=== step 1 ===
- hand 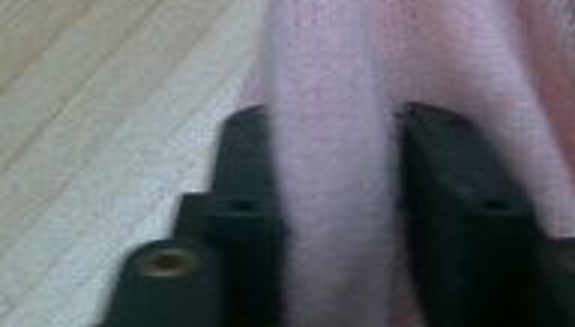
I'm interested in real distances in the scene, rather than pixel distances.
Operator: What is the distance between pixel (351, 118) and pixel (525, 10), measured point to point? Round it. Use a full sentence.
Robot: The segment joining pixel (351, 118) and pixel (525, 10) has a length of 0.04 meters.
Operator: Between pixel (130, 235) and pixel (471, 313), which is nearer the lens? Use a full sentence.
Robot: Measured from the camera, the closer of pixel (471, 313) and pixel (130, 235) is pixel (471, 313).
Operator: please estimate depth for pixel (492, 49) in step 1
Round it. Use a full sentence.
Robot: Along the camera's viewing axis, pixel (492, 49) in step 1 is 0.10 meters out.
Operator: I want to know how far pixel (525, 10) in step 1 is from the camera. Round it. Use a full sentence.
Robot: In camera coordinates, pixel (525, 10) in step 1 has a depth of 0.10 meters.
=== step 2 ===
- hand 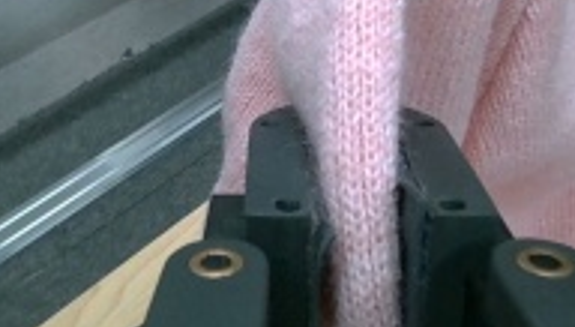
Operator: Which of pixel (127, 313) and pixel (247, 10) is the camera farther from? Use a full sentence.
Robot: As for pixel (127, 313) and pixel (247, 10), the farther away is pixel (247, 10).
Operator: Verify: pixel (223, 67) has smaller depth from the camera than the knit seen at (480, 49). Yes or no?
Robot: No
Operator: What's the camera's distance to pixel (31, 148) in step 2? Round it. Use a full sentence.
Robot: The estimated depth of pixel (31, 148) in step 2 from the camera is 1.35 meters.
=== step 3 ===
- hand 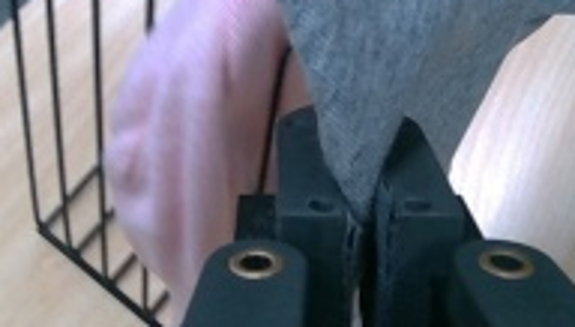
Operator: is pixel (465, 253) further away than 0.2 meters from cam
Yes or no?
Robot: No
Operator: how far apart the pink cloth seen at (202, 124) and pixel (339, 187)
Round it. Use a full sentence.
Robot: The pink cloth seen at (202, 124) and pixel (339, 187) are 0.12 meters apart.
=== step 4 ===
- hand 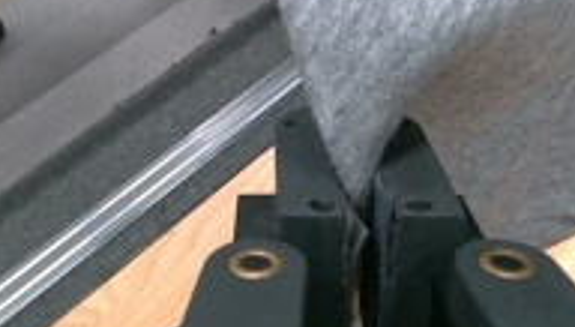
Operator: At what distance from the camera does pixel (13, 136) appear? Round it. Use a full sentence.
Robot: From where the picture was taken, pixel (13, 136) is about 1.46 meters away.
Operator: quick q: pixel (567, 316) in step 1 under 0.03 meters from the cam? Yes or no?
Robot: No
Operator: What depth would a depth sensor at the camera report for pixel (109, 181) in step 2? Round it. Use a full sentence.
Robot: Pixel (109, 181) in step 2 has a depth from the camera of 1.30 meters.
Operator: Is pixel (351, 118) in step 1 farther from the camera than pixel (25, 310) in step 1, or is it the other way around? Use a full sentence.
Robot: Between pixel (351, 118) in step 1 and pixel (25, 310) in step 1, the greater distance from the camera belongs to pixel (25, 310) in step 1.
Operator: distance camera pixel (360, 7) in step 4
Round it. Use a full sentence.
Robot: Pixel (360, 7) in step 4 lies at roughly 0.09 meters from the camera.
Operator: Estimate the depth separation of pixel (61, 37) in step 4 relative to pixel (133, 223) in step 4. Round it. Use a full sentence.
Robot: Relative to pixel (133, 223) in step 4, pixel (61, 37) in step 4 is further back by 0.41 meters.
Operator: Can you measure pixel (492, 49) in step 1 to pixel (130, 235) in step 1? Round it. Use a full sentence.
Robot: distance from pixel (492, 49) in step 1 to pixel (130, 235) in step 1 is roughly 0.07 meters
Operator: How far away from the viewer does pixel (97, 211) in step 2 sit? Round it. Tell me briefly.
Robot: The depth of pixel (97, 211) in step 2 is 1.27 meters.
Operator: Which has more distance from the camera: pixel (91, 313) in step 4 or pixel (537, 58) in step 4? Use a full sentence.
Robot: Between pixel (537, 58) in step 4 and pixel (91, 313) in step 4, the object deeper in the scene is pixel (91, 313) in step 4.
